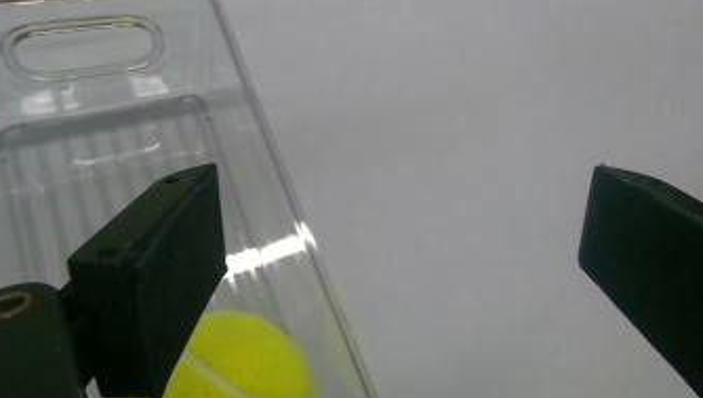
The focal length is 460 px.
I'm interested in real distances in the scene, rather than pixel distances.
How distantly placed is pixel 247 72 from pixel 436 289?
0.521 feet

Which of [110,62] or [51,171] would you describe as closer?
[51,171]

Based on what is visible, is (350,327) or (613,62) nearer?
(350,327)

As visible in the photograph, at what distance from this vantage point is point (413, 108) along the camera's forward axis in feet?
0.92

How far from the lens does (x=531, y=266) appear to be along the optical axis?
0.855ft

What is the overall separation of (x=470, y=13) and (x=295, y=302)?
240 mm

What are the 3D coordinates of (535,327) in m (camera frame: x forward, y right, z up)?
(0.247, 0.099, -0.069)

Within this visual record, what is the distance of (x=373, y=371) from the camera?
216 millimetres

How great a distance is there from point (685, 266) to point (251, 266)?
179 millimetres

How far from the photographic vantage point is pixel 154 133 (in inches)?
9.08

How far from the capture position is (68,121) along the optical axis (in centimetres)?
22.1

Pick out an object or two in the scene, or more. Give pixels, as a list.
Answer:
- clear tray [257,192]

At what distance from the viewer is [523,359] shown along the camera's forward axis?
238mm

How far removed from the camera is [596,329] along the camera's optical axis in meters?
0.26

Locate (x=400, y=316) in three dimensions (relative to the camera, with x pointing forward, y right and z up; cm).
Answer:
(22.9, 2.5, -5.8)

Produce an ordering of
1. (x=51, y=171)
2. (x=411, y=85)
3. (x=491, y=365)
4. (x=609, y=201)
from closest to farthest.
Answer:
(x=609, y=201) < (x=51, y=171) < (x=491, y=365) < (x=411, y=85)

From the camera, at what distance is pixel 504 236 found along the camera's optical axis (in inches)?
10.35

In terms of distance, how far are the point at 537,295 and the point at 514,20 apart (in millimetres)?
206
